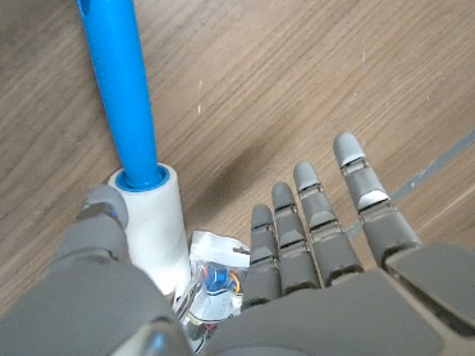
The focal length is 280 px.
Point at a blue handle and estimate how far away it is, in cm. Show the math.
Location: (126, 83)
Endpoints: (98, 89), (145, 79)
Size in the image = sqrt((145 - 98)**2 + (89 - 79)**2) = 48 px
True size ~ 2.8 cm
Depth = focal length * true size / size in the image = 280 * 2.8 / 48 = 16.3 cm
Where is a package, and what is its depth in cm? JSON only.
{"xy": [208, 304], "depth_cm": 29.5}
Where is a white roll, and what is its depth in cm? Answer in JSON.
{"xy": [156, 234], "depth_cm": 22.1}
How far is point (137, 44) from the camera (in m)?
0.170
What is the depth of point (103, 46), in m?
0.160
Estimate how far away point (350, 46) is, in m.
0.243
